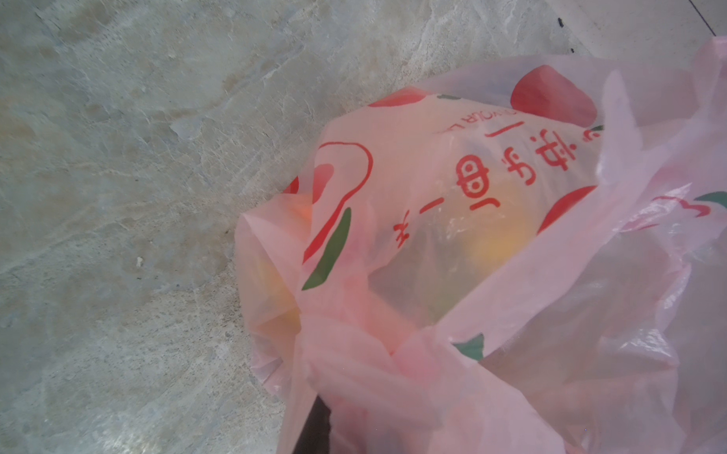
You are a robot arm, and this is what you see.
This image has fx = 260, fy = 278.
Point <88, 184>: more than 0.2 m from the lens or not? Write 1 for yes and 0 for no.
0
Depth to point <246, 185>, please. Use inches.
approximately 6.5 in
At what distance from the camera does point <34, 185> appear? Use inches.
approximately 4.9 in
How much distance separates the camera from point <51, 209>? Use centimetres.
approximately 12.5 cm
